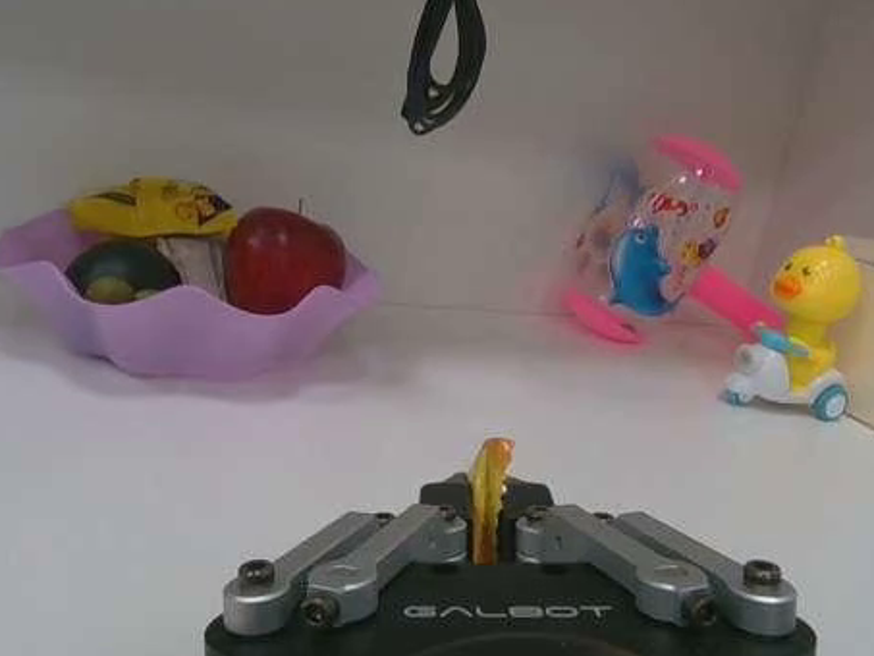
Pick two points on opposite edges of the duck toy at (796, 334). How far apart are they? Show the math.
Physical size ≈ 10.9 cm
Edge pixels: (785, 401), (813, 245)
Size in pixels = sqrt((813 - 785)^2 + (401 - 245)^2) = 158 px
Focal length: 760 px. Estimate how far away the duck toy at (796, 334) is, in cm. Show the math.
Distance from the camera = focal length * physical size / size in pixels = 760 * 10.9 / 158 = 52.4 cm
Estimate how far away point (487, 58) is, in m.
0.593
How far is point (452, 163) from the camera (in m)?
0.612
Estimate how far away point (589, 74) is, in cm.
62.9
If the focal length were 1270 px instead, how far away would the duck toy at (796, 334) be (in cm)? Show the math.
Distance from the camera = focal length * physical size / size in pixels = 1270 * 10.9 / 158 = 87.6 cm
